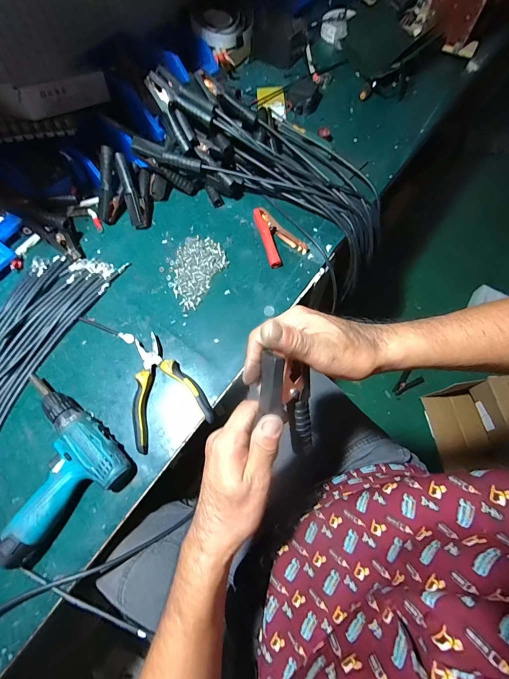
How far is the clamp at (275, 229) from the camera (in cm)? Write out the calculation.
Opposite edges: (258, 207), (280, 267)
Physical size across the view: about 13.2 cm
Size in pixels = sqrt((280 - 258)^2 + (267 - 207)^2) = 64 px
Focal length: about 310 px
Depth = focal length * physical size / size in pixels = 310 * 13.2 / 64 = 63.9 cm
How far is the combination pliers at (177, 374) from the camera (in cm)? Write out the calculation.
Opposite edges: (141, 342), (141, 454)
Physical size across the view: about 19.4 cm
Size in pixels = 454 - 342 = 112 px
Depth = focal length * physical size / size in pixels = 310 * 19.4 / 112 = 53.7 cm
